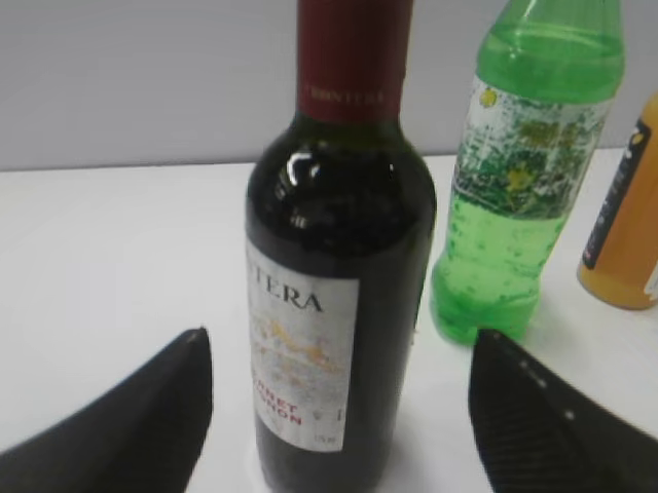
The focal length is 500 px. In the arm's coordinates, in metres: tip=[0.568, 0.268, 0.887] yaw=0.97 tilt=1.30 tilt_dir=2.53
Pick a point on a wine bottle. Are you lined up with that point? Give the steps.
Wine bottle: at (335, 268)
Where the gripper would land if lowered vertically: below the picture
Offset right in the picture ≈ -0.001 m
Offset up in the picture ≈ 0.028 m
Picture right, in the arm's axes = (cos(yaw), sin(yaw)) = (cos(0.97), sin(0.97)) = (0.565, 0.825)
Picture up, in the arm's axes = (-sin(yaw), cos(yaw)) = (-0.825, 0.565)
Move = offset right · picture right + offset up · picture up = -0.001 · (0.565, 0.825) + 0.028 · (-0.825, 0.565) = (-0.024, 0.015) m
Goal = tip + move = (0.568, 0.268) + (-0.024, 0.015) = (0.544, 0.283) m
Length of the move = √((-0.024)² + 0.015²) = 0.028 m
Lined up (within 0.02 m)? 0.028 ≥ 0.02, so no
